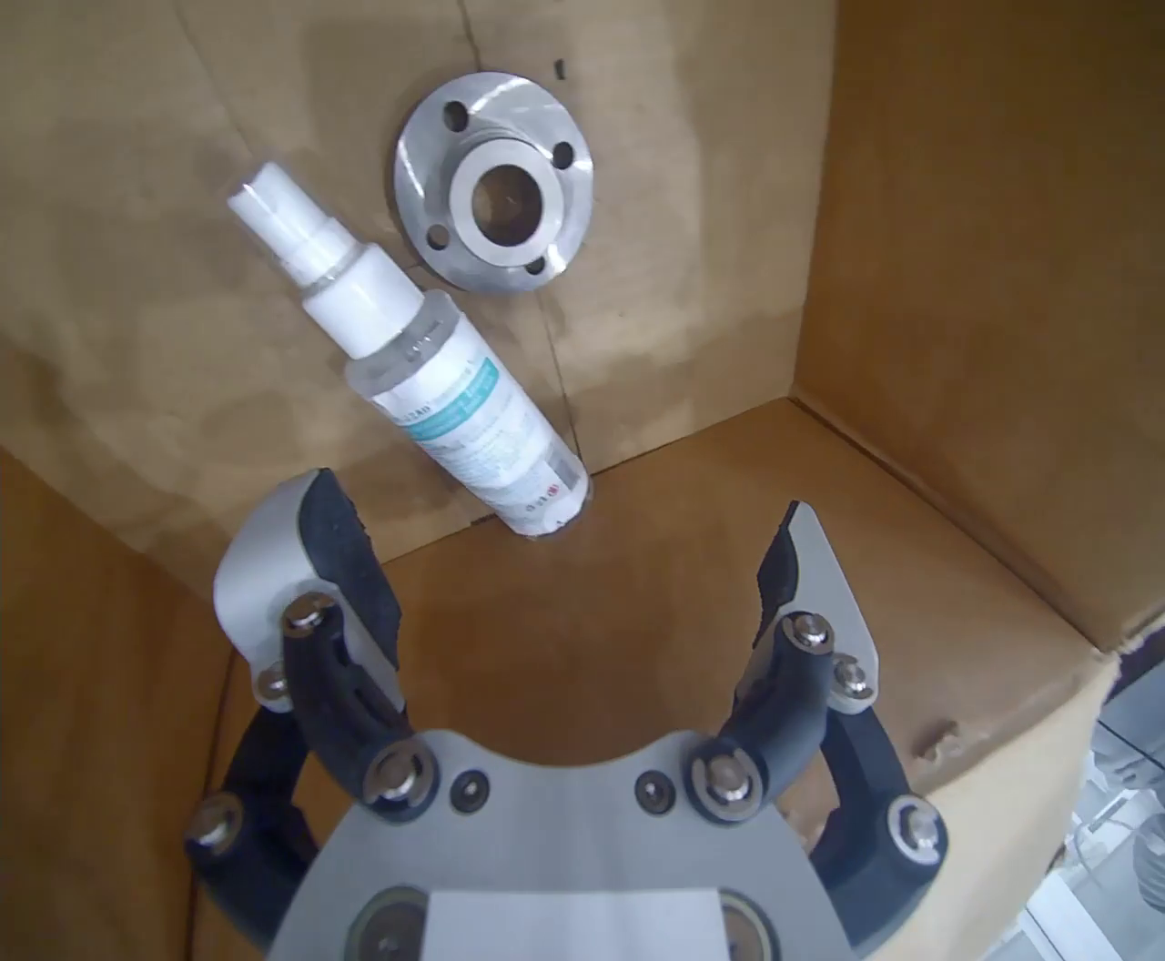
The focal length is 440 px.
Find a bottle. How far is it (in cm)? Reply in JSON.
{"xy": [419, 355], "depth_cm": 11.7}
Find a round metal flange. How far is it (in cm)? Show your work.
Pixel: (491, 208)
Edge pixels: (393, 179), (591, 185)
Span in pixels = sqrt((591 - 393)**2 + (185 - 179)**2) = 198 px
Actual span ~ 5.8 cm
Distance from the camera = focal length * actual span / span in pixels = 440 * 5.8 / 198 = 12.9 cm
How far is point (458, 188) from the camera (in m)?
0.116
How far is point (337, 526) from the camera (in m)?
0.104
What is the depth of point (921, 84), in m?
0.110
